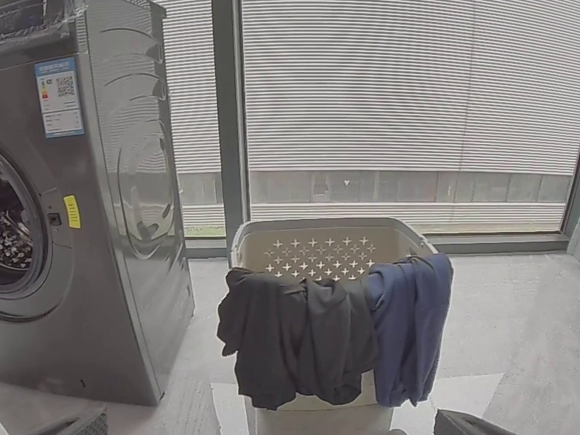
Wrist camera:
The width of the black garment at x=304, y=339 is 268 mm.
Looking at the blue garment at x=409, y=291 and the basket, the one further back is the basket.
